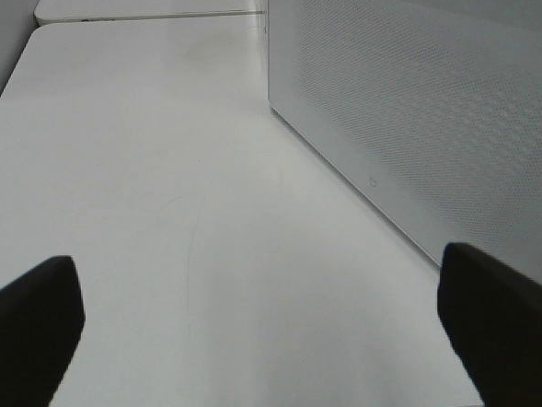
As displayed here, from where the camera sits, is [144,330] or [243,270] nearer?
[144,330]

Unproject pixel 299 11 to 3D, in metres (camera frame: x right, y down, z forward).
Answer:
(0.026, -0.175, 0.409)

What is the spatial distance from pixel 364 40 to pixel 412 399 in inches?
10.73

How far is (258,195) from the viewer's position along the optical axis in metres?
0.46

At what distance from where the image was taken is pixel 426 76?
0.32m

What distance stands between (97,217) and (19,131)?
17.6cm

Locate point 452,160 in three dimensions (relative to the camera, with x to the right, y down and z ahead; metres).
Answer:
(0.132, -0.031, 0.334)

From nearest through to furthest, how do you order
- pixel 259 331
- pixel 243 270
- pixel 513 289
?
1. pixel 513 289
2. pixel 259 331
3. pixel 243 270

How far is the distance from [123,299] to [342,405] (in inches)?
7.75

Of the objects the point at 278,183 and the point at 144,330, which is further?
the point at 278,183

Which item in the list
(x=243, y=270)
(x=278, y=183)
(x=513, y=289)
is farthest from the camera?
(x=278, y=183)

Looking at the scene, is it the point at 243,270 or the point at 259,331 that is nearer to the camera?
the point at 259,331

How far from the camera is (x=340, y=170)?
1.543ft

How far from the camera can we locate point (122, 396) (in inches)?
13.62

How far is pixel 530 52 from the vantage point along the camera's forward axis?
24.9 cm

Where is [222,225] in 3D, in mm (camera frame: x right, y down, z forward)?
(-48, 21, 442)

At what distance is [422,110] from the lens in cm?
33.7

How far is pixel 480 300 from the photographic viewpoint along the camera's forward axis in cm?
10.5

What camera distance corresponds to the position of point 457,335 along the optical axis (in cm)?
11.6

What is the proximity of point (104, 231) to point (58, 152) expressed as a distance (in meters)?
0.13

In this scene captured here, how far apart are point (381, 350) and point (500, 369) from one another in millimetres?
282

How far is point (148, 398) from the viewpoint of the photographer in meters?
0.34

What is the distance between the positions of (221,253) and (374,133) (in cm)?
17.6
